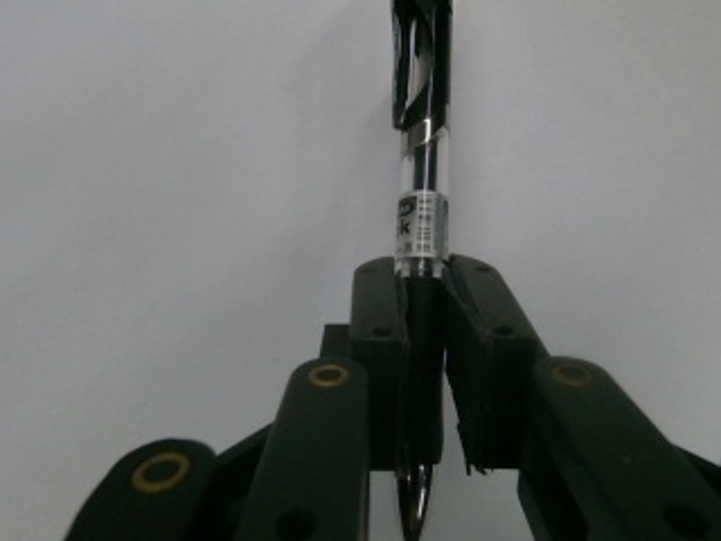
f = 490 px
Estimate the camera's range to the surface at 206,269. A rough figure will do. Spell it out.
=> fourteen centimetres
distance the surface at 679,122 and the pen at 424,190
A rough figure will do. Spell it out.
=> eleven centimetres
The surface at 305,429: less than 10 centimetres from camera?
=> yes
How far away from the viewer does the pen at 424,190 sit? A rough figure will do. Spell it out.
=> ten centimetres
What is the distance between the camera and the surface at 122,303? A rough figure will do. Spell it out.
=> fourteen centimetres
